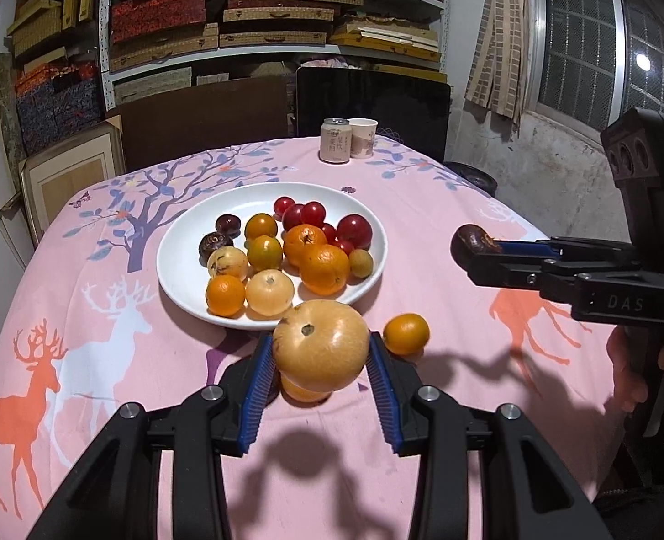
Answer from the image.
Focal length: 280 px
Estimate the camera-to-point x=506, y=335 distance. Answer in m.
0.251
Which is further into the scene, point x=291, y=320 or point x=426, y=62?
point x=426, y=62
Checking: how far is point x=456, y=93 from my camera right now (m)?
1.424
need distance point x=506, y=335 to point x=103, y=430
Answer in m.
0.322
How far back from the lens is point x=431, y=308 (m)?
0.279
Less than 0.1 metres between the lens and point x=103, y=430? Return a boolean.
true
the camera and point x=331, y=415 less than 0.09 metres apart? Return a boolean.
false
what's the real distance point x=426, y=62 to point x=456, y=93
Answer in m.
0.278
